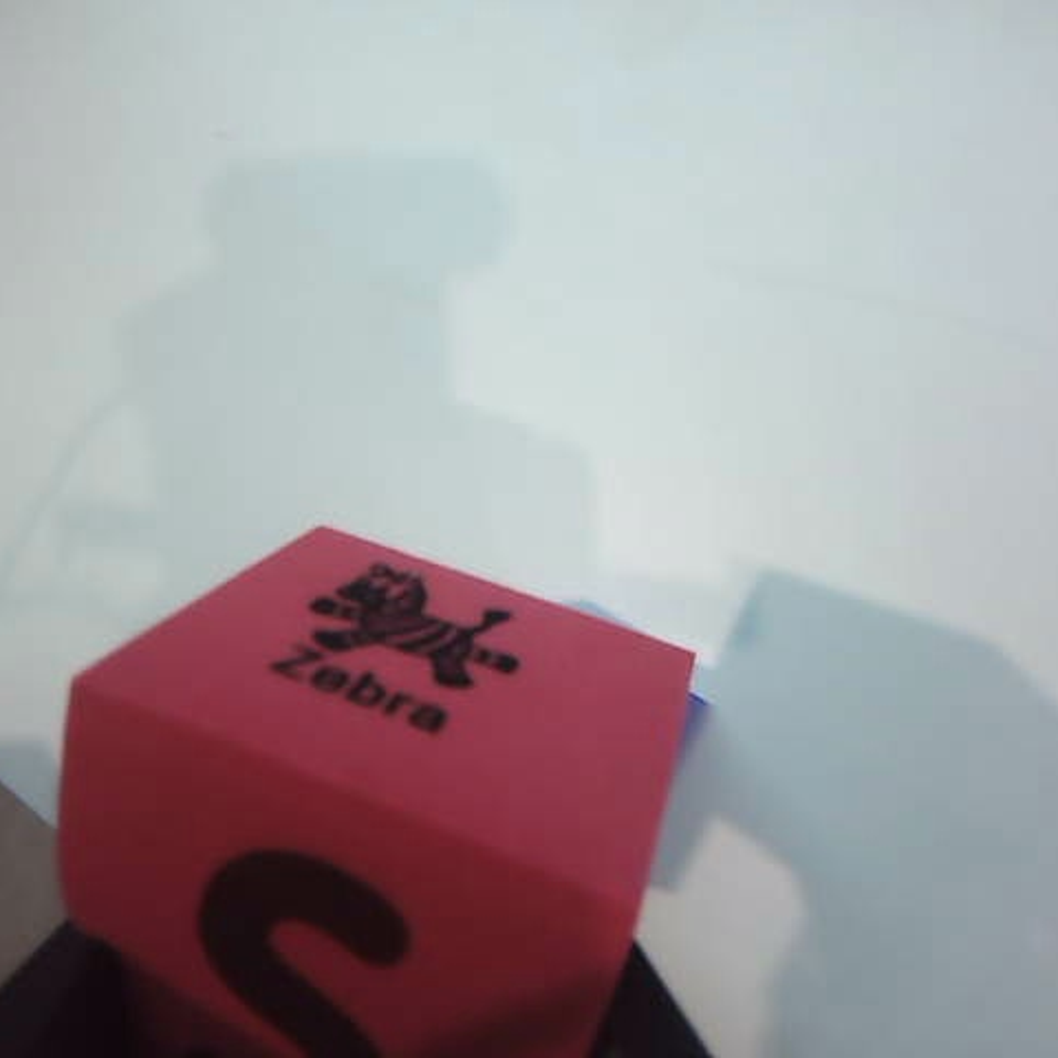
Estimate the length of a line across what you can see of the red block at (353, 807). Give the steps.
Actual size ≈ 4.8 cm
Edges: (70, 713), (641, 903)
Size in pixels = √((641 − 70)² + (903 − 713)²) = 602 px
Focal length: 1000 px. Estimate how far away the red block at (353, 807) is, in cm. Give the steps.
Depth = focal length × actual size / size in pixels = 1000 × 4.8 / 602 = 8.0 cm
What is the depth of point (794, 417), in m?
0.242
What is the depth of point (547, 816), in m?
0.081
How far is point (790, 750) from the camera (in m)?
0.235
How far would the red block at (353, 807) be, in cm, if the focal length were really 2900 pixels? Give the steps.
Depth = focal length × actual size / size in pixels = 2900 × 4.8 / 602 = 23.1 cm
